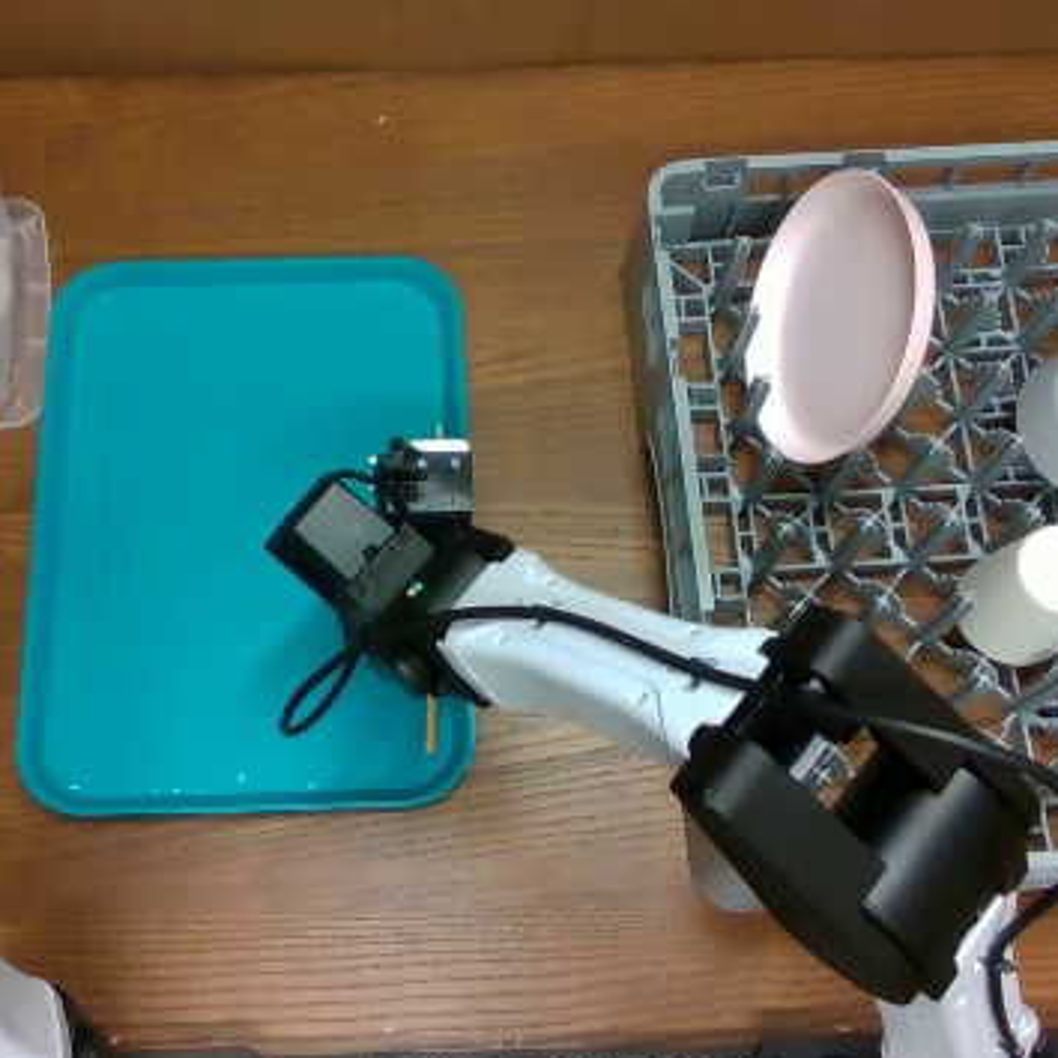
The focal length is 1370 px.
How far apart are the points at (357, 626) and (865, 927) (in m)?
0.425
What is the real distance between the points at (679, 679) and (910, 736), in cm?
8.6
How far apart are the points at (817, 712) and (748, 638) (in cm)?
4.1
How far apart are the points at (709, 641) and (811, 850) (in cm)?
9.1
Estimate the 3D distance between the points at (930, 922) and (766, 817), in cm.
7.4
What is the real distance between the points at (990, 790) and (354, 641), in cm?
43.0
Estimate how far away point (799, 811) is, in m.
0.479
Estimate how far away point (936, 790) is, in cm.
50.0
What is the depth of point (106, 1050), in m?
0.715
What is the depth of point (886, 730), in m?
0.492
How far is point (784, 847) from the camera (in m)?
0.476
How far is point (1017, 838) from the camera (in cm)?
50.9
